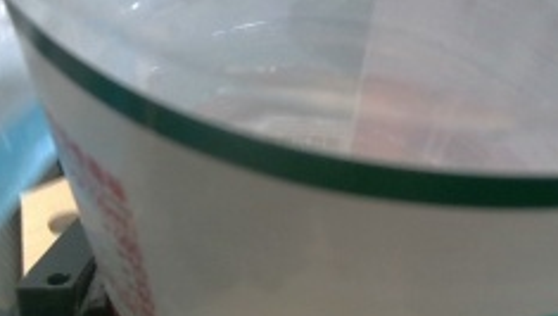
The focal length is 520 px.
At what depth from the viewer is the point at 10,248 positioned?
235 millimetres

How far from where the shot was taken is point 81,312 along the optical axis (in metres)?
0.07

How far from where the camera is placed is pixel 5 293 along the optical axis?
0.23 meters

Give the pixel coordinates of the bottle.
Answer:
[371,179]

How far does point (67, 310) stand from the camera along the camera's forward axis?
0.07 m

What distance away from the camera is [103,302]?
7.4 cm

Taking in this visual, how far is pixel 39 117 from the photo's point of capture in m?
0.17
